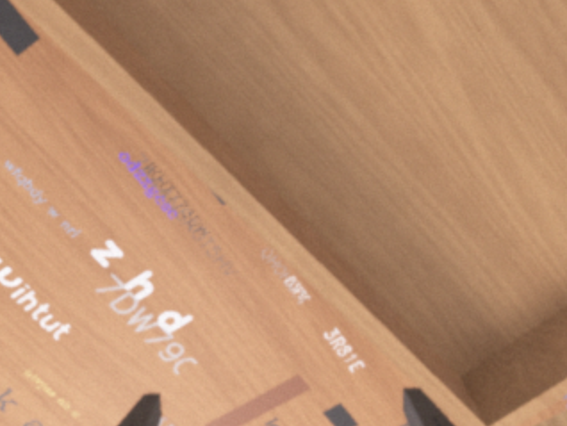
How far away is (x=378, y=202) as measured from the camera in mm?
172

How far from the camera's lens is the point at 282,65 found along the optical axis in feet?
0.493

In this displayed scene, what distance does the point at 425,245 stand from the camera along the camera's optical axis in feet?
0.592

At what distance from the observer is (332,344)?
0.661 ft

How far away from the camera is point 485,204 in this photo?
175 millimetres

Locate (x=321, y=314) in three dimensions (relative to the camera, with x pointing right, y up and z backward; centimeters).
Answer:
(1.6, -4.1, -19.5)

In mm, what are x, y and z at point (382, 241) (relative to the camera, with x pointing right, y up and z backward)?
(37, -11, -179)

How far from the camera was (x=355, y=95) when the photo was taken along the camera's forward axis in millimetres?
156

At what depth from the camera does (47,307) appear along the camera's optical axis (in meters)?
0.186

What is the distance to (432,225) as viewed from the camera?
17.7 centimetres
